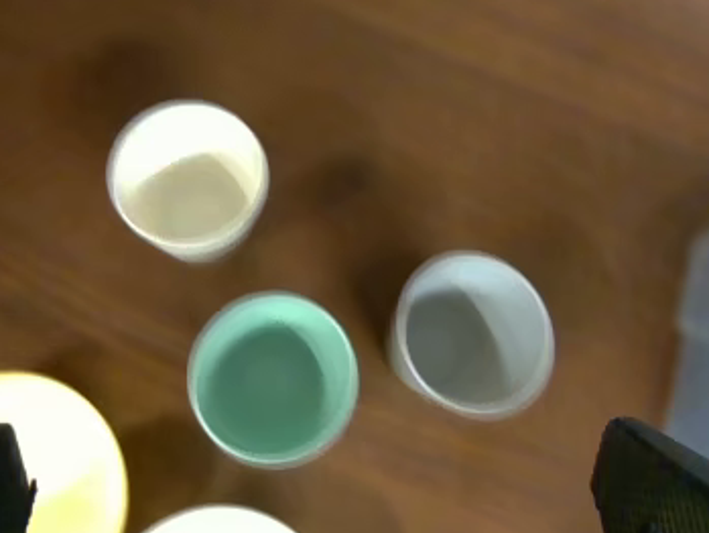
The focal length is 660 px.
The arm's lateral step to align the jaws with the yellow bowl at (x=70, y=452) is 13.8 centimeters to the left.
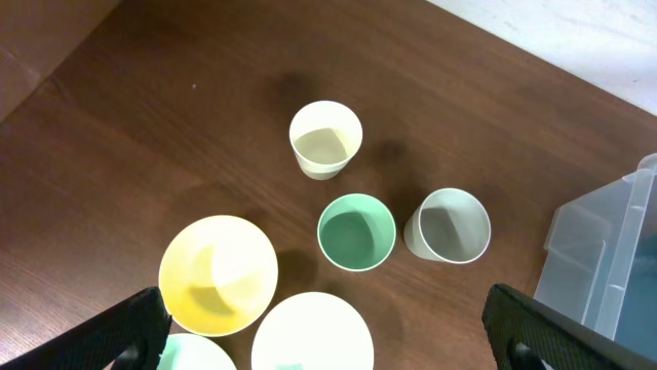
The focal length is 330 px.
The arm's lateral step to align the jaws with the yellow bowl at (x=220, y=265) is 12.6 centimeters to the left.
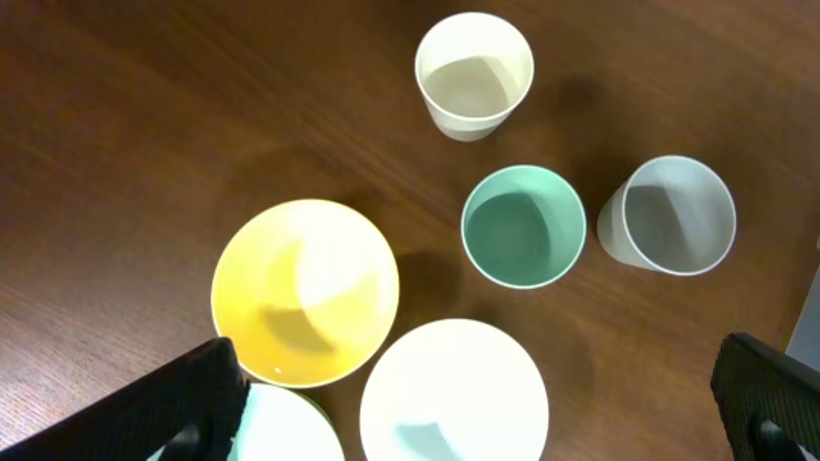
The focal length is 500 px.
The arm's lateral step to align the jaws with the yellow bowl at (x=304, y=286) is 13.2 centimeters to the left.
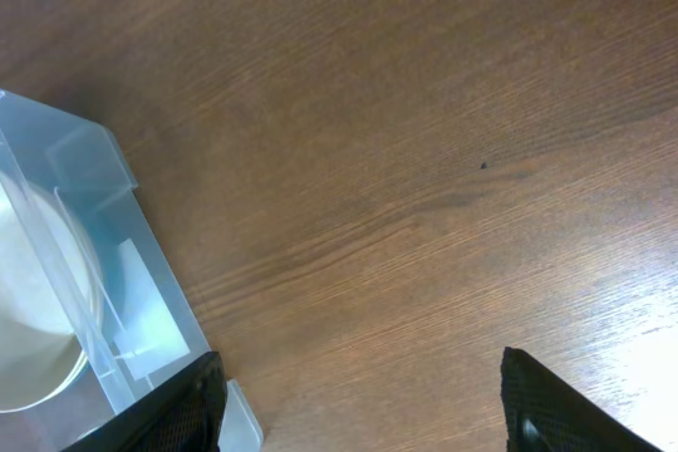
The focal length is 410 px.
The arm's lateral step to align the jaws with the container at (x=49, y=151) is 22.9 centimeters to the left.
